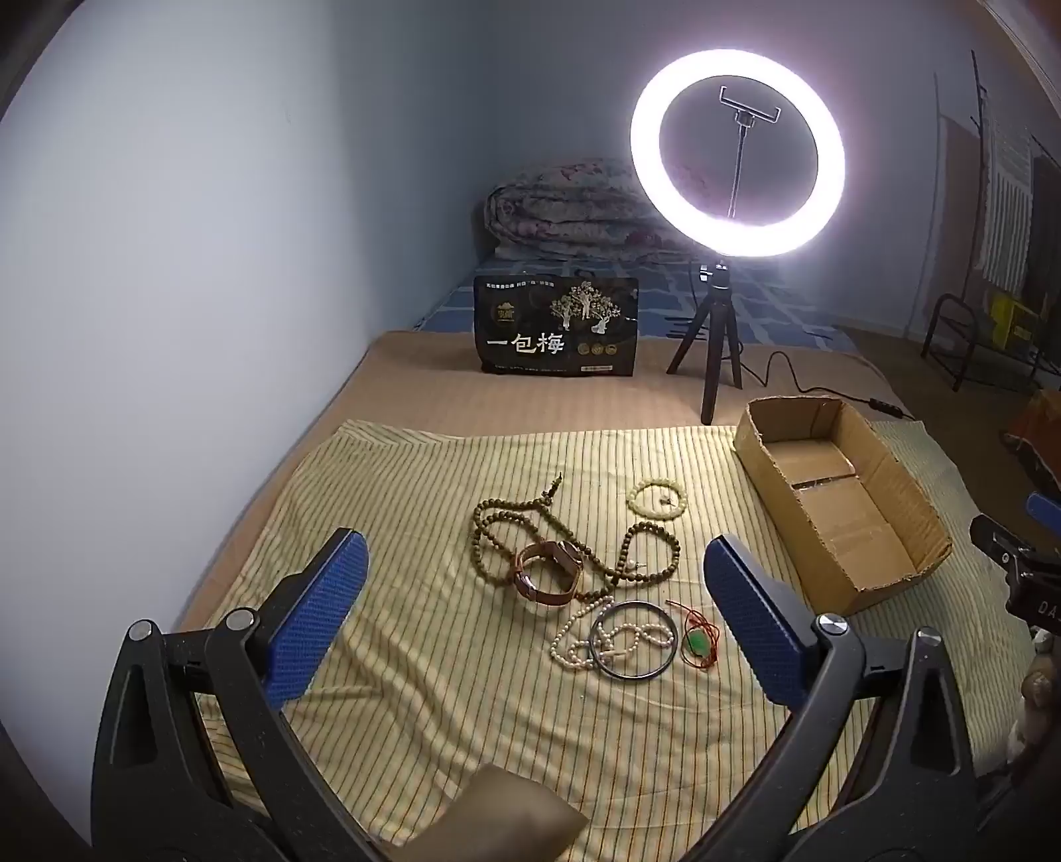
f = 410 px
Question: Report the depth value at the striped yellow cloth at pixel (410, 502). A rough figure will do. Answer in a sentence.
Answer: Looking through the camera, the striped yellow cloth at pixel (410, 502) is about 40 cm away.

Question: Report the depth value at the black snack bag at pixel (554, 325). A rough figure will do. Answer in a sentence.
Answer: Looking through the camera, the black snack bag at pixel (554, 325) is about 57 cm away.

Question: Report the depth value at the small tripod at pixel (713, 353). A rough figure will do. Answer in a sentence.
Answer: Looking through the camera, the small tripod at pixel (713, 353) is about 48 cm away.

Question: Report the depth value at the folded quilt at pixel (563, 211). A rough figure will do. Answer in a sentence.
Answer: Looking through the camera, the folded quilt at pixel (563, 211) is about 111 cm away.

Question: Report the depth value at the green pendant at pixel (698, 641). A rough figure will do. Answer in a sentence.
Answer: Looking through the camera, the green pendant at pixel (698, 641) is about 27 cm away.

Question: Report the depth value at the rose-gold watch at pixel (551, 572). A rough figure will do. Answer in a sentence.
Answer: Looking through the camera, the rose-gold watch at pixel (551, 572) is about 34 cm away.

